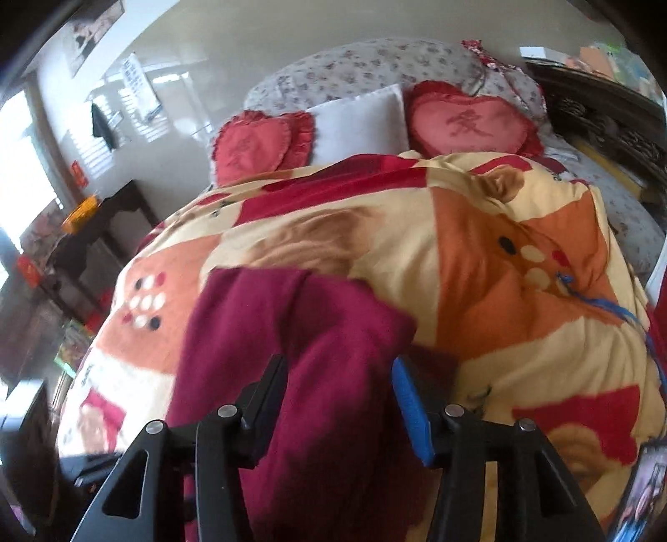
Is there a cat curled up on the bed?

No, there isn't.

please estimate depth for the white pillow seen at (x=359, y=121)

0.611 m

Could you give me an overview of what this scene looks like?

It shows a bedroom through a wide-angle lens, with a bed covered by a yellow, orange and red patterned blanket and a maroon cloth lying on top. Pillows rest at the far end of the bed, bright light comes in from the left, and dark furniture stands on either side. Two dark gripper assemblies reach in from the bottom edge.

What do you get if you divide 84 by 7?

12

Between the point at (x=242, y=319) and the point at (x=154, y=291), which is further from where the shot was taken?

The point at (x=154, y=291)

